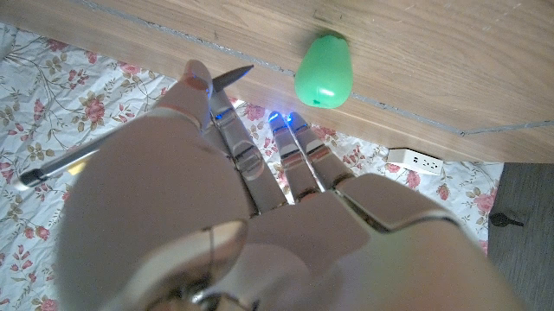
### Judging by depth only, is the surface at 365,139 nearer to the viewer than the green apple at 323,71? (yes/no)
no

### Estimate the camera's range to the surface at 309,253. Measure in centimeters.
5.7 centimeters

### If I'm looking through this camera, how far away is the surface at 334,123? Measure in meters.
0.548 meters

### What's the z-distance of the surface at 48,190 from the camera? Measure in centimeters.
53.4 centimeters

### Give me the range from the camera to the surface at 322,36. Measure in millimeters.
234 millimeters

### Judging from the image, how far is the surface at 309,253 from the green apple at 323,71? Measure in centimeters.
19.9 centimeters

